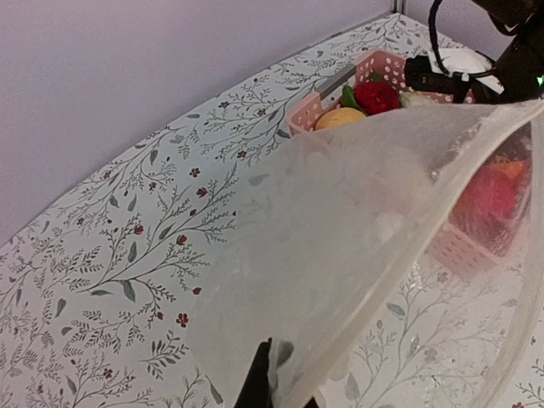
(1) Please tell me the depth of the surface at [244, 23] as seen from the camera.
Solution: 48.0 centimeters
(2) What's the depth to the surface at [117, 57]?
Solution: 39.5 centimeters
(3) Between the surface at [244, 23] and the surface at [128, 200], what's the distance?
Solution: 35.9 centimeters
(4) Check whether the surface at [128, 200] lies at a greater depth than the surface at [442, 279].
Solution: yep
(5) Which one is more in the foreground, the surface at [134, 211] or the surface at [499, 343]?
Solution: the surface at [499, 343]
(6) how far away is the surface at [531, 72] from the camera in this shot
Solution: 19.3 centimeters
